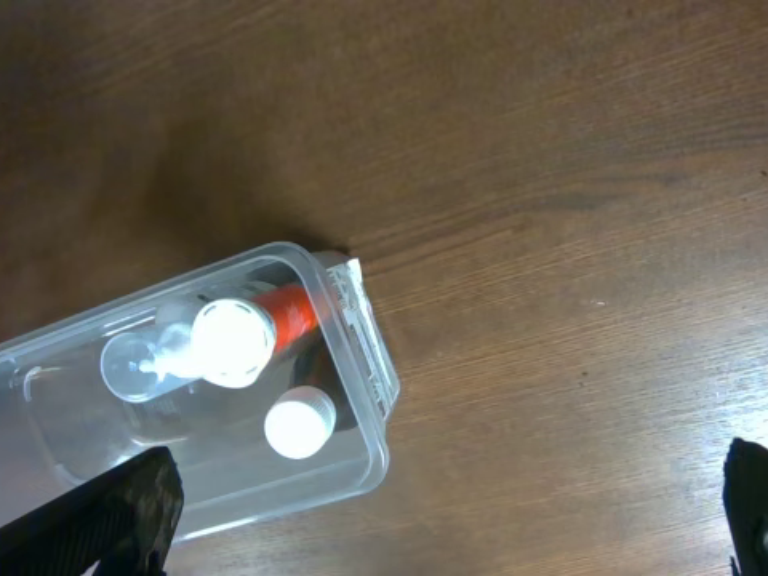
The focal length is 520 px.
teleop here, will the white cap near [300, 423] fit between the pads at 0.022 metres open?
Nope
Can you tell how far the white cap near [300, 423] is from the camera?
24 centimetres
